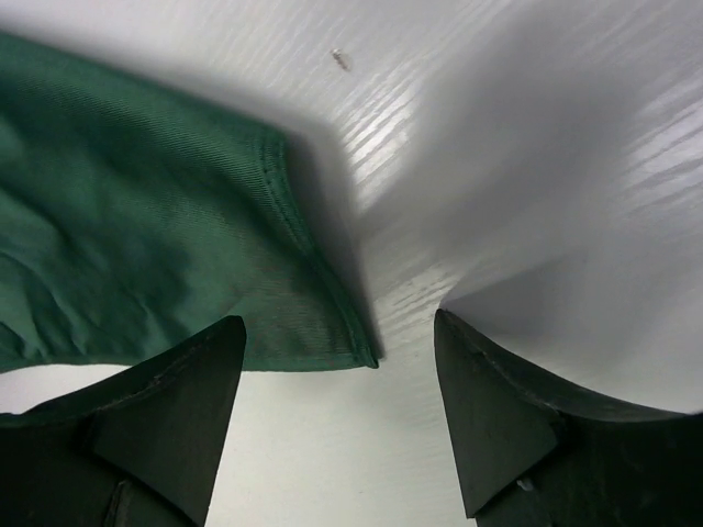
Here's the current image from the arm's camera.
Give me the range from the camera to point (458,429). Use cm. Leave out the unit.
11.6
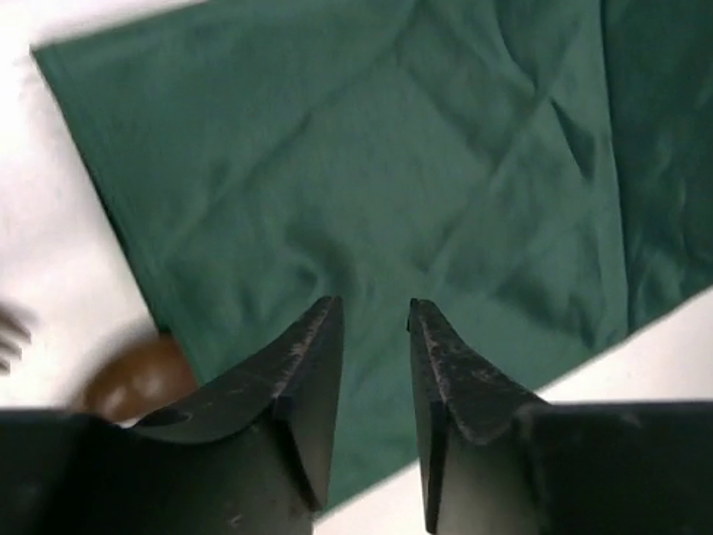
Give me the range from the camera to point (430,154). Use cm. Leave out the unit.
25.4
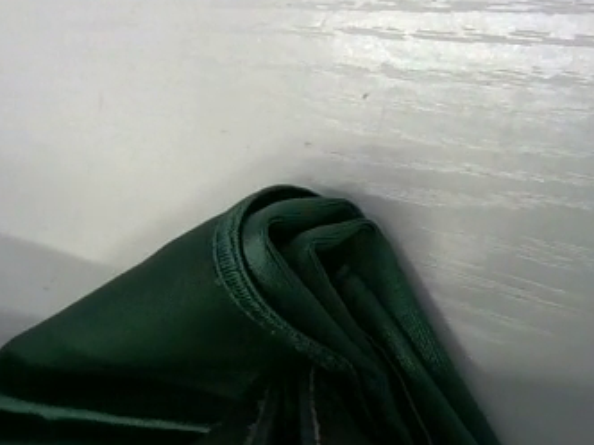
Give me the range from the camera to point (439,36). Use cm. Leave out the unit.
12.1
